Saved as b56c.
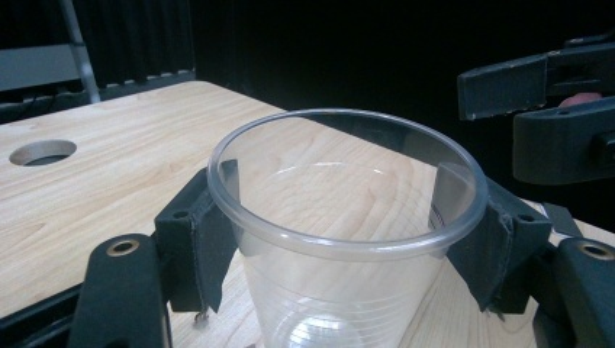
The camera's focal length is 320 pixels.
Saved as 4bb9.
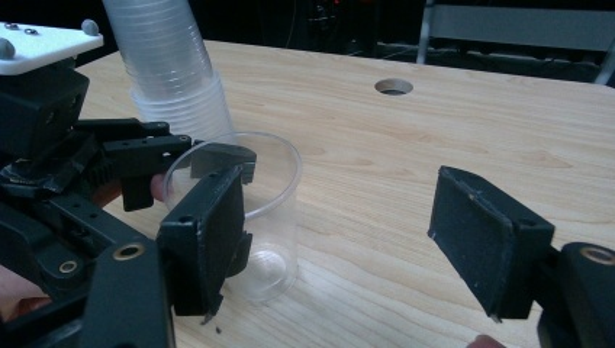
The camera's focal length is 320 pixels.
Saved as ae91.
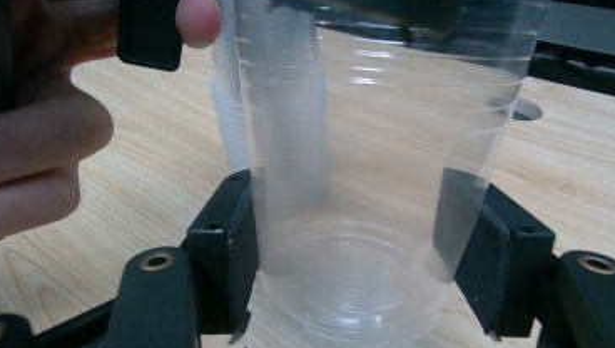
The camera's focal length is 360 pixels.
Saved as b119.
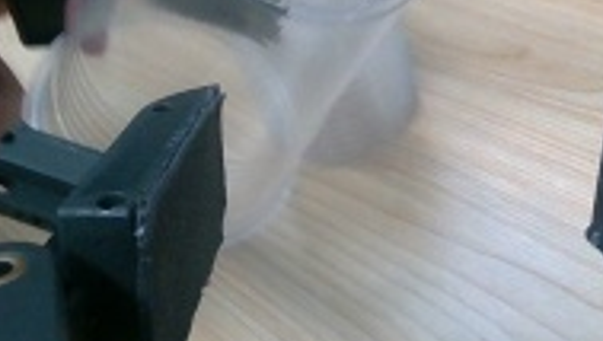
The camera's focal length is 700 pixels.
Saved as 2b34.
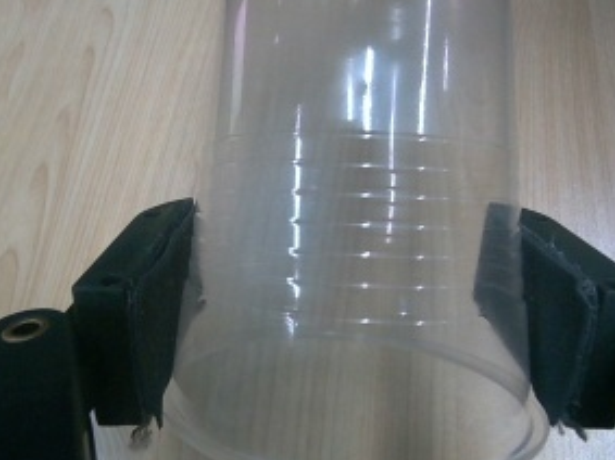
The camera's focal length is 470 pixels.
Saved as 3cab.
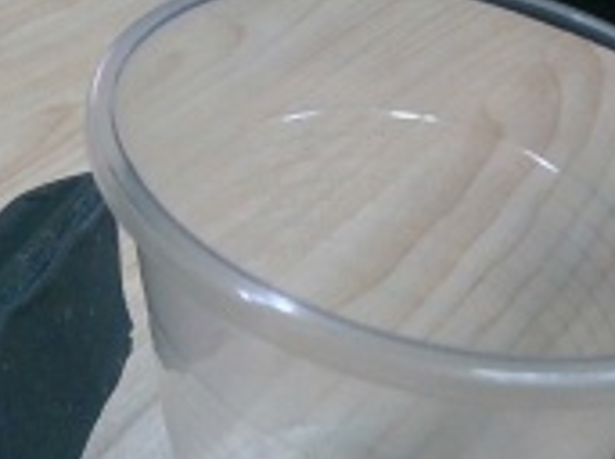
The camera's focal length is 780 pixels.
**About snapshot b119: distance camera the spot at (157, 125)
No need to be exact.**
87 millimeters

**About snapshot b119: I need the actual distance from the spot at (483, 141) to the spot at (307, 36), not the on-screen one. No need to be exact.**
196 millimeters

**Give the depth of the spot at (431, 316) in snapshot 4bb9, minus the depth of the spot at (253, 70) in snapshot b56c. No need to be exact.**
-1109 millimeters

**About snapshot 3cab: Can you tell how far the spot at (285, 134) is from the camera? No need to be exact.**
110 millimeters

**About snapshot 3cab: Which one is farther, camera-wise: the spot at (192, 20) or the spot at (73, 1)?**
The spot at (73, 1)

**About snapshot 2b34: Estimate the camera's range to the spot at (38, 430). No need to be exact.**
50 millimeters

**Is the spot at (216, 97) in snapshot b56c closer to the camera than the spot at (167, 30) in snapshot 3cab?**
No

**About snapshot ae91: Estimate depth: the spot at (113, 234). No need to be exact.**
253 millimeters

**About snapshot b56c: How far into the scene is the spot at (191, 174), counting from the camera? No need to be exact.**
285 millimeters

